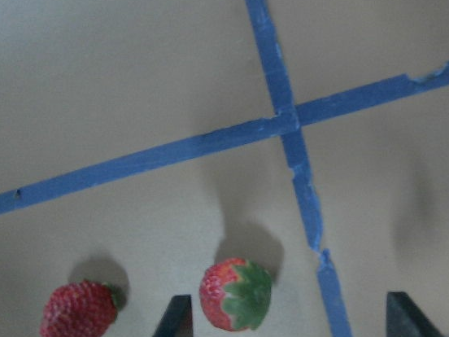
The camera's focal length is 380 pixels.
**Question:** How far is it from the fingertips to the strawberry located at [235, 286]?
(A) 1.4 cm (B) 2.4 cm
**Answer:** B

